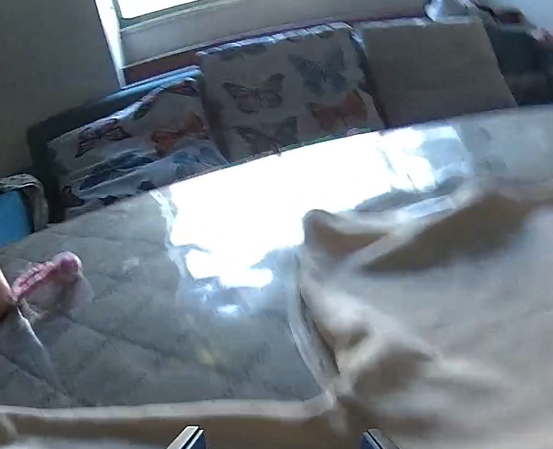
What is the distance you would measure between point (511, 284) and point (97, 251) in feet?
1.185

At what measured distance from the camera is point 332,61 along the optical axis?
1.742 m

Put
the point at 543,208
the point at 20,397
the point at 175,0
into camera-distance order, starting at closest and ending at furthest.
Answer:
the point at 20,397
the point at 543,208
the point at 175,0

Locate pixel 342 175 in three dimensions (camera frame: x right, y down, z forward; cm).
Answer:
(6.6, -5.1, 47.8)

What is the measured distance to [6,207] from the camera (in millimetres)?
1333

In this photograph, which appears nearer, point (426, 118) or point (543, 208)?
point (543, 208)

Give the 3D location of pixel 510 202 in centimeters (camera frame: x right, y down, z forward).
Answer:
(18.3, -2.5, 34.2)

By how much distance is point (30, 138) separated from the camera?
169.8 cm

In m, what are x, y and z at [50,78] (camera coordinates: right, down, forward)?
(-0.919, -0.649, 1.741)

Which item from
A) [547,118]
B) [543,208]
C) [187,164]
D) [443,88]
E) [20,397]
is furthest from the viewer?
[443,88]

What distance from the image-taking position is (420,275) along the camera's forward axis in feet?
0.953

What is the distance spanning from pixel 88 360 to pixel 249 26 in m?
2.428

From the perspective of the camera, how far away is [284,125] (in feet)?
5.666

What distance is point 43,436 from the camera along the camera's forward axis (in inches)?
8.30

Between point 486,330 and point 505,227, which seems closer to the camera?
point 486,330

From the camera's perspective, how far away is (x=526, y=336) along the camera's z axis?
22.0 cm

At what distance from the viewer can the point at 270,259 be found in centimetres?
34.7

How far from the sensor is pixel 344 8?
8.111 feet

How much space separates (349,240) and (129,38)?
2355mm

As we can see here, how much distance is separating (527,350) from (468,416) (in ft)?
0.194

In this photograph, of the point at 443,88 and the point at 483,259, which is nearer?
the point at 483,259

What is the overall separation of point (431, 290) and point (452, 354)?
6.0 centimetres

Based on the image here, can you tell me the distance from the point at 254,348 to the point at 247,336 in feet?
0.042
